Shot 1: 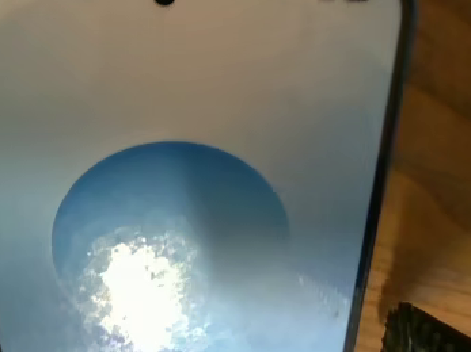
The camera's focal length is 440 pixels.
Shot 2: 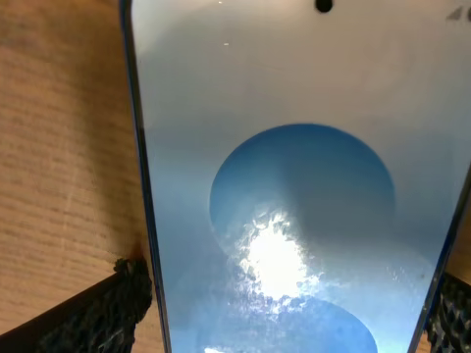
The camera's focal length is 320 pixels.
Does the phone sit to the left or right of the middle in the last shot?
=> right
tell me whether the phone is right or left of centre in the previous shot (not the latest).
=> left
